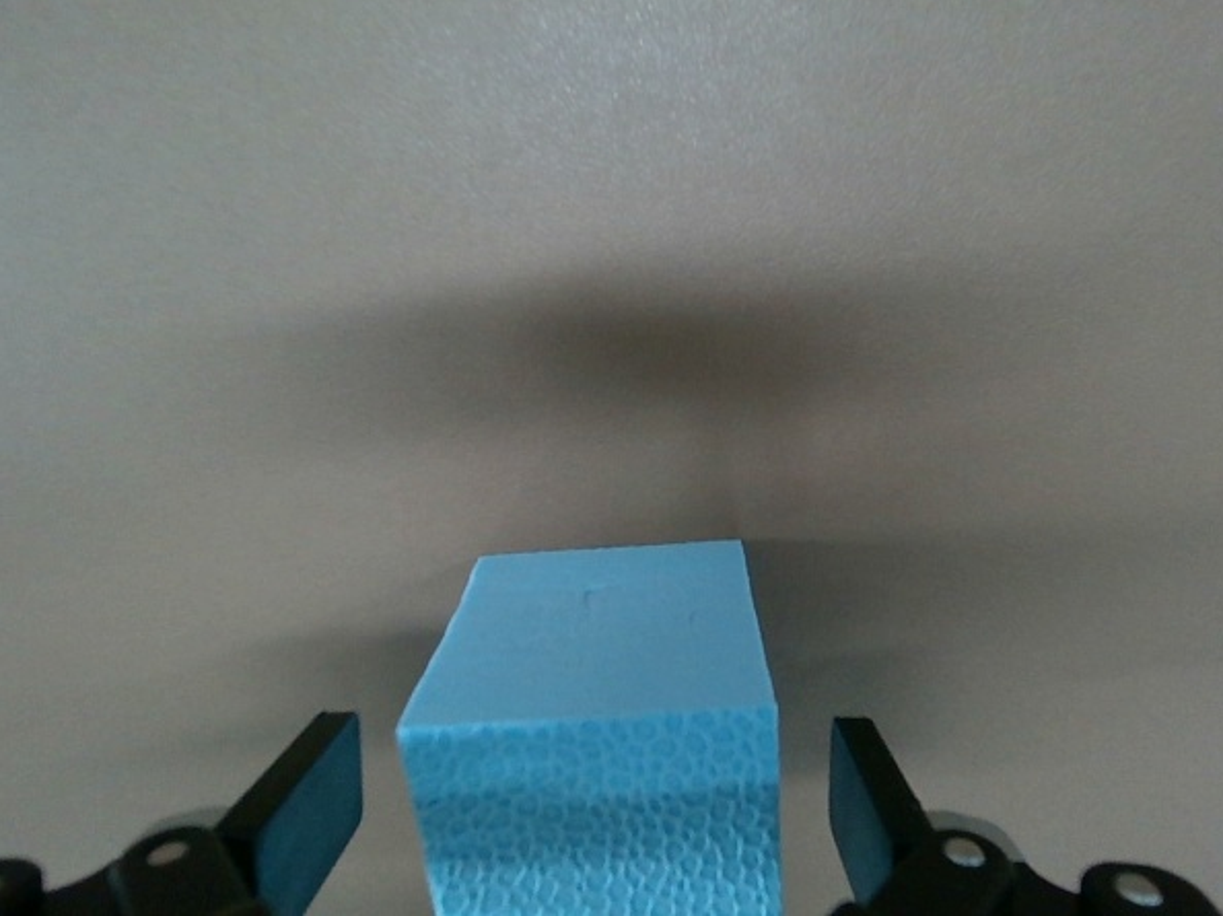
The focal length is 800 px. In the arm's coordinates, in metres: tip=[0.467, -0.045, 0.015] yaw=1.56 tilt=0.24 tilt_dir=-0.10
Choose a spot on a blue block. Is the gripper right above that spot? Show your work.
Blue block: pixel (589, 750)
Where the gripper would land: (598, 732)
Offset right in the picture ≈ 0.003 m
Offset up in the picture ≈ 0.027 m (measured in the arm's xy plane; from this camera angle, the point appears below the landing spot)
Picture right, in the arm's axes = (cos(yaw), sin(yaw)) = (cos(1.56), sin(1.56)) = (0.011, 1.000)
Picture up, in the arm's axes = (-sin(yaw), cos(yaw)) = (-1.000, 0.011)
Move = offset right * picture right + offset up * picture up = 0.003 * (0.011, 1.000) + 0.027 * (-1.000, 0.011) = (-0.027, 0.003) m
Target = tip + move = (0.467, -0.045) + (-0.027, 0.003) = (0.440, -0.042) m
Length of the move = sqrt((-0.027)^2 + 0.003^2) = 0.027 m
Lined up (within 0.02 m)? 0.027 >= 0.02, so no
